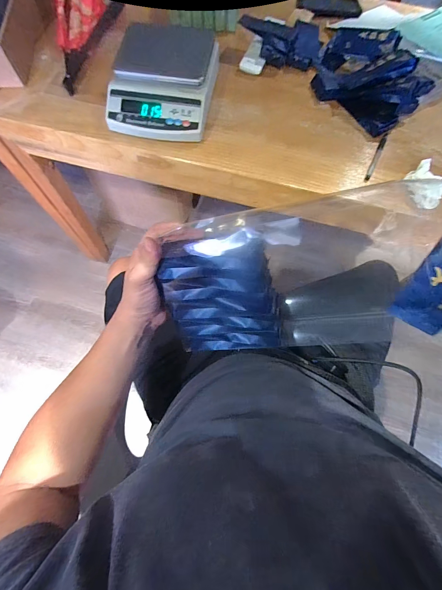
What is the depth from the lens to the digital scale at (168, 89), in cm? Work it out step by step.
Edge pixels: (160, 24), (160, 140)
Actual span across the line of sight ≈ 23.3 cm
Span in pixels = 140 - 24 = 116 px
Focal length ≈ 290 px
Distance = focal length * actual span / span in pixels = 290 * 23.3 / 116 = 58.2 cm
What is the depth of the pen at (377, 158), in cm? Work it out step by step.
Edge pixels: (386, 133), (365, 182)
Actual span across the line of sight ≈ 10.8 cm
Span in pixels = sqrt((386 - 365)^2 + (182 - 133)^2) = 53 px
Distance = focal length * actual span / span in pixels = 290 * 10.8 / 53 = 59.1 cm
